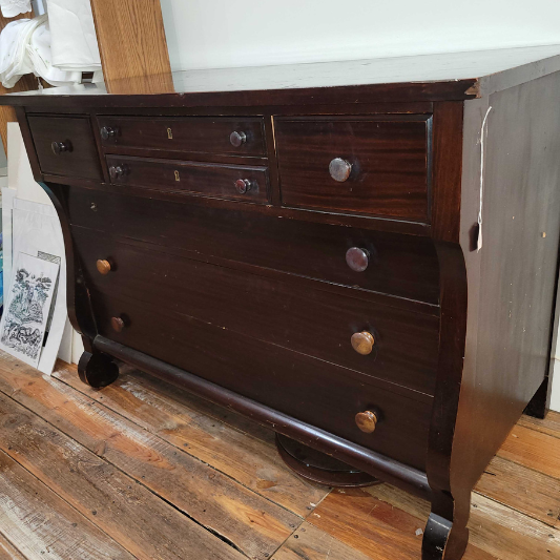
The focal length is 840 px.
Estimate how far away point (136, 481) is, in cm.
227.0
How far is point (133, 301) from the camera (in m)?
2.423
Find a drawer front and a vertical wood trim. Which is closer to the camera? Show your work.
Drawer front: pixel (267, 242), depth ~ 195.7 cm
Vertical wood trim: pixel (447, 170), depth ~ 155.9 cm
Comparison: 155.9 < 195.7
Answer: vertical wood trim
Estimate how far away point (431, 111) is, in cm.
154.3
